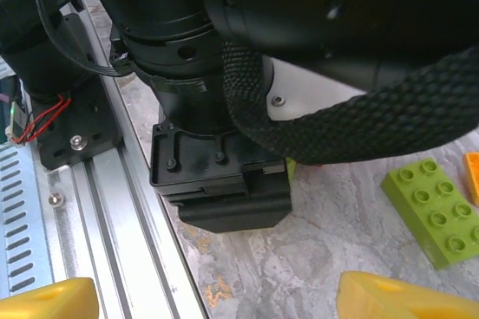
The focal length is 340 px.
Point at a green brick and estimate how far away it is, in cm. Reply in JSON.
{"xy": [442, 209], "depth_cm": 20.4}
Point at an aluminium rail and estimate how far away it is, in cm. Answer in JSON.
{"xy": [108, 241], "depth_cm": 24.5}
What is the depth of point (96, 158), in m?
0.286
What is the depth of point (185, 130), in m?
0.160
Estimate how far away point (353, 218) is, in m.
0.227
